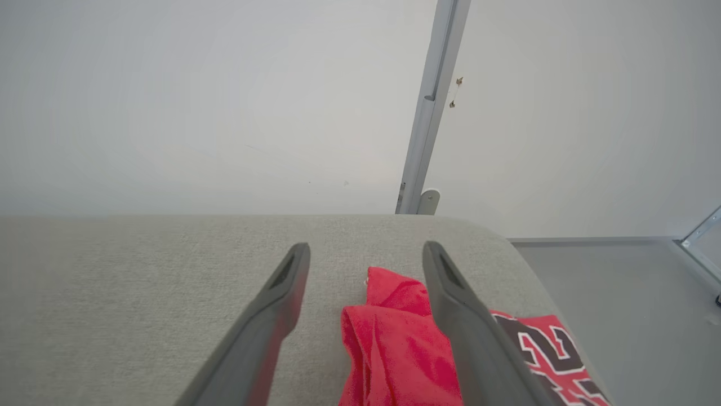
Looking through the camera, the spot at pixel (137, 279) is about 28.3 centimetres away.
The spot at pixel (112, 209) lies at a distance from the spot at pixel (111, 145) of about 13.6 centimetres.
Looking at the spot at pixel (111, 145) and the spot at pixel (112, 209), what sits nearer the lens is the spot at pixel (111, 145).
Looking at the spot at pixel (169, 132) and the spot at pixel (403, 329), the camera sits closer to the spot at pixel (403, 329).
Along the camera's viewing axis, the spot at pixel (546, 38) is 46.0 centimetres out.
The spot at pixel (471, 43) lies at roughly 44.6 centimetres from the camera.
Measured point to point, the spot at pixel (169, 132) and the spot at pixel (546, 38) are 63.6 centimetres apart.
